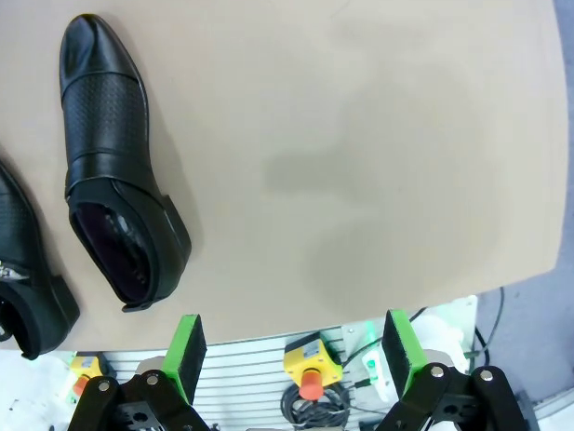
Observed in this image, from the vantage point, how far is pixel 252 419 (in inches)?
26.78

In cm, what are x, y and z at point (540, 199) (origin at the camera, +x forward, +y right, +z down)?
(30.4, 28.3, -2.0)

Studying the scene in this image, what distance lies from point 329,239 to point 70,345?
434mm

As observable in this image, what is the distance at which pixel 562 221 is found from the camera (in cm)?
31.3

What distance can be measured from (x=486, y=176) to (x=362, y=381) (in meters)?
0.416

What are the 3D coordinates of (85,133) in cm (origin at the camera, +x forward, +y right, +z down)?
(23.2, -16.1, -6.6)

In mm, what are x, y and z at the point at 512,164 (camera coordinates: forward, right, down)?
(292, 231, -54)

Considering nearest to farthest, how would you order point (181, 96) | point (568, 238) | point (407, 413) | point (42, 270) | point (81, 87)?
point (407, 413) → point (81, 87) → point (181, 96) → point (42, 270) → point (568, 238)

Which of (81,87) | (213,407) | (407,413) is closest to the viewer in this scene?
(407,413)

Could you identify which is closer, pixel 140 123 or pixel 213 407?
pixel 140 123

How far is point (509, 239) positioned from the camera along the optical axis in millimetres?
326

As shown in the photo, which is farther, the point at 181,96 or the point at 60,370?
the point at 60,370

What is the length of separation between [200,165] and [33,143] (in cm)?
20.8

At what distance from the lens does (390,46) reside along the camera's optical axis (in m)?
0.258

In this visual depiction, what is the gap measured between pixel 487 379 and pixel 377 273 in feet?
0.885

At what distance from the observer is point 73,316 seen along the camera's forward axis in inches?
14.22

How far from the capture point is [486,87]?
265mm

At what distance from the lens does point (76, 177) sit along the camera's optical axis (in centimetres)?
22.6

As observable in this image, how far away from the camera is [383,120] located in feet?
0.935

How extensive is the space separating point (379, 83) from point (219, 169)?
165 millimetres

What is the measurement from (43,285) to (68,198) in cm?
17.1

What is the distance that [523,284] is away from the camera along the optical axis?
135.5 cm

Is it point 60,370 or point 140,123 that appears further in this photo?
point 60,370
